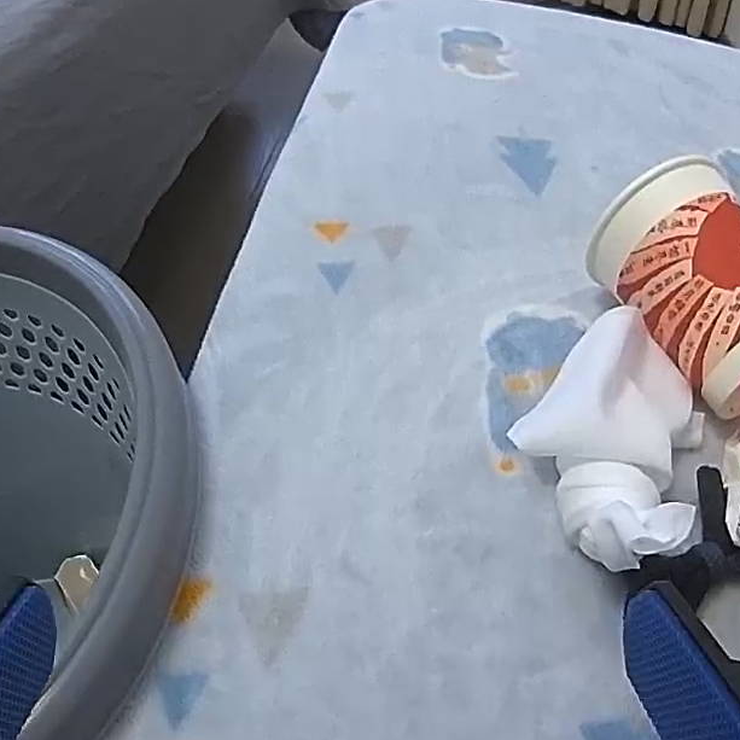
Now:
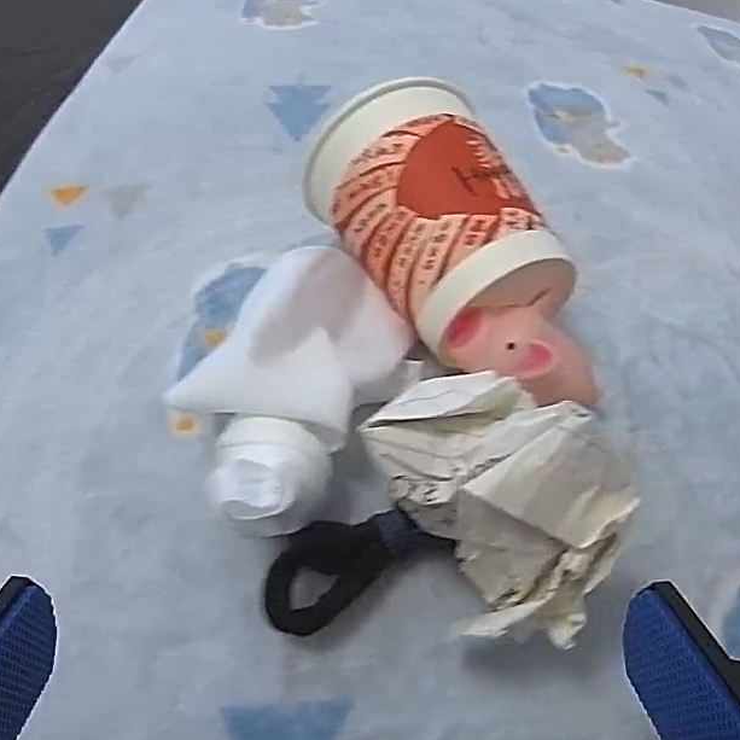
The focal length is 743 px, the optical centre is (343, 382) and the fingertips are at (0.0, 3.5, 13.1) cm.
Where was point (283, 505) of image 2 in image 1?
[677, 538]
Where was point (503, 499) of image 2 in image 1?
out of view
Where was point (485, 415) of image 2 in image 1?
out of view
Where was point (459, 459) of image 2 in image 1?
out of view
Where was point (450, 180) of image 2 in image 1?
[739, 255]
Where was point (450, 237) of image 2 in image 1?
out of view
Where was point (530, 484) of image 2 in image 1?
out of view
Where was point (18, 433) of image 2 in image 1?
[341, 470]
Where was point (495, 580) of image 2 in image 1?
out of view
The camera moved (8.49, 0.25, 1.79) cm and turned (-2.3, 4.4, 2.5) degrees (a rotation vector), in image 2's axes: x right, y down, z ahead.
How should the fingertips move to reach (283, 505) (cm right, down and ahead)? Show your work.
In image 1: (677, 538)
Lens distortion: too large to triangulate
Depth by eye ≈ 15.9 cm
Right of the camera = (x − centre x) × depth / focal length = (283 − 343) × 15.9 / 743 = -1.3 cm
Down from the camera = (y − centre y) × depth / focal length = (505 − 382) × 15.9 / 743 = 2.6 cm
From the fingertips = (right, down, depth) − fingertips = (-1.3, 2.6, 15.9) − (0.0, 3.5, 13.1) = (-1.3, -0.9, 2.8) cm
Between the fingers? no
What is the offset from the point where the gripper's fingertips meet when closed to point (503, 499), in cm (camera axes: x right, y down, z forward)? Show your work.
In image 1: out of view, so can't triangulate
Depth by eye ≈ 14.6 cm
Right of the camera = (x − centre x) × depth / focal length = (503 − 343) × 14.6 / 743 = 3.1 cm
Down from the camera = (y − centre y) × depth / focal length = (499 − 382) × 14.6 / 743 = 2.3 cm
From the fingertips = (right, down, depth) − fingertips = (3.1, 2.3, 14.6) − (0.0, 3.5, 13.1) = (3.1, -1.2, 1.5) cm
Between the fingers? no
